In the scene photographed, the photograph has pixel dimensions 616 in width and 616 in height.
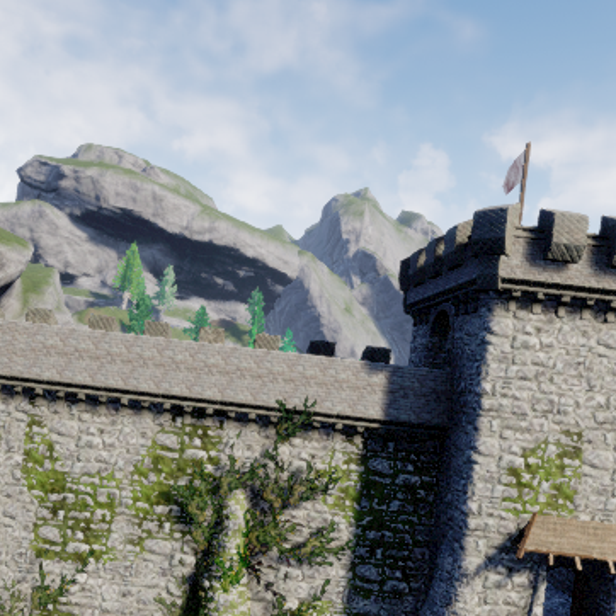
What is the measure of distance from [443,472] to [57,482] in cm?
1797

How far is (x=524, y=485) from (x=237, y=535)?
40.7 ft

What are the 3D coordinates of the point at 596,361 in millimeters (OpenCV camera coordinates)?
(11576, 2426, 24203)

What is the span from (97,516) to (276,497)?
332 inches

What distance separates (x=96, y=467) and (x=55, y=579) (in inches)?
222

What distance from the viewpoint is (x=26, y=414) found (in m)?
23.6

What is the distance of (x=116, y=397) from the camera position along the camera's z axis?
939 inches

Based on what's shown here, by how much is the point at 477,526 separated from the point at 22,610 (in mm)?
20654

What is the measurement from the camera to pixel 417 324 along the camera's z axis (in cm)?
3188

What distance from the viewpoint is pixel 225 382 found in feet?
80.4

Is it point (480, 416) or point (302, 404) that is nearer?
point (480, 416)

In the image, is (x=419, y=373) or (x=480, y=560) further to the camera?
(x=419, y=373)

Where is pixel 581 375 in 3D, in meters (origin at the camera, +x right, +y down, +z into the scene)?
(10.96, 2.98, 24.05)

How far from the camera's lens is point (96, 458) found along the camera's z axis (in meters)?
23.8

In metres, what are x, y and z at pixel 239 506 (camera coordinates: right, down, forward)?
(-3.27, 9.25, 24.09)

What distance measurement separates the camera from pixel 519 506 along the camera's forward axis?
23068 mm

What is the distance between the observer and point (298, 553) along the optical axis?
965 inches

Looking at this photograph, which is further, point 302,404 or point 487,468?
point 302,404

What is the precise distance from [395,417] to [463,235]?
8672 millimetres

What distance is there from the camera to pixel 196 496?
23.8 meters

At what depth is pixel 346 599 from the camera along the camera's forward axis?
2453 centimetres
